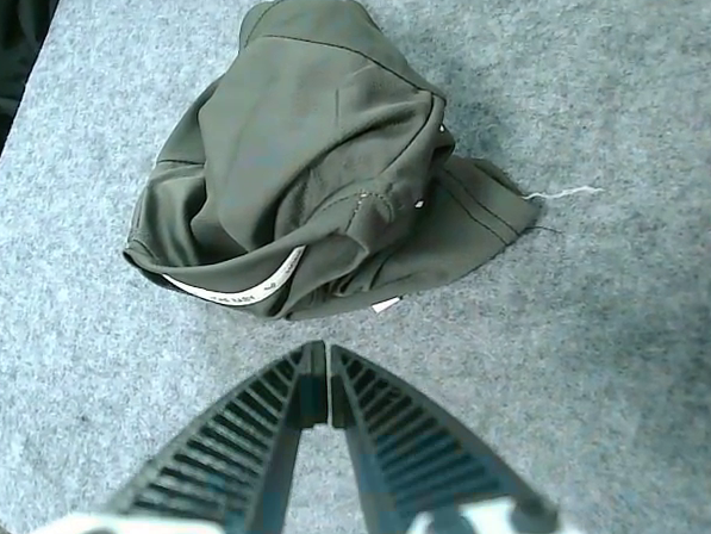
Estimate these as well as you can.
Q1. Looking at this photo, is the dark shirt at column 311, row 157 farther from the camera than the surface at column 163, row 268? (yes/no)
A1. no

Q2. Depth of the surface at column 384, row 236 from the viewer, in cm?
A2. 22.2 cm

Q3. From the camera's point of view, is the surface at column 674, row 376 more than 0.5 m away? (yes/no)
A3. no

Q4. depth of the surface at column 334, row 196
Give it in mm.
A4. 194 mm

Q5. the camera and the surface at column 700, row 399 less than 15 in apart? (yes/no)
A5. yes

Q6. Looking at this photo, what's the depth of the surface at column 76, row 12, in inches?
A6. 15.5 in

